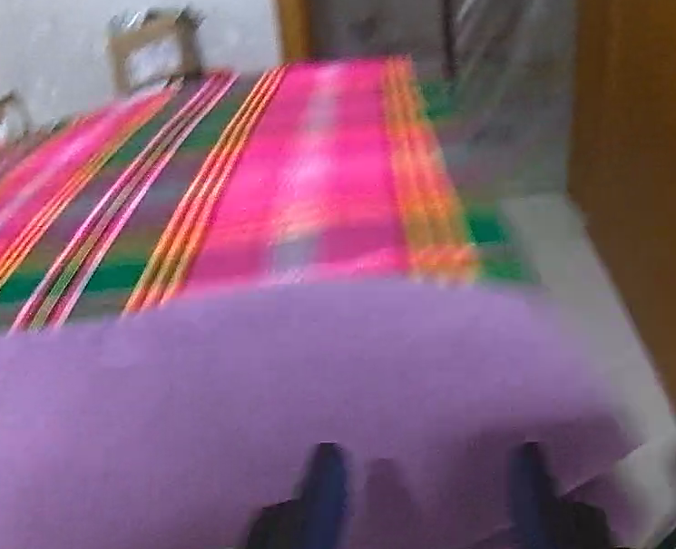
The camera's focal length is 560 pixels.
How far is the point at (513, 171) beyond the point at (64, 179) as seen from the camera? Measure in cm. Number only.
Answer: 131.1
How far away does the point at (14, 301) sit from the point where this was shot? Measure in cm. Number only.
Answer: 30.0
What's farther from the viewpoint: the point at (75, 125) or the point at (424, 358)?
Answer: point at (75, 125)
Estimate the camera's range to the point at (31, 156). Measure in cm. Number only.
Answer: 58.6
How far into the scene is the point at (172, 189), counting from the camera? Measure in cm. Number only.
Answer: 39.7
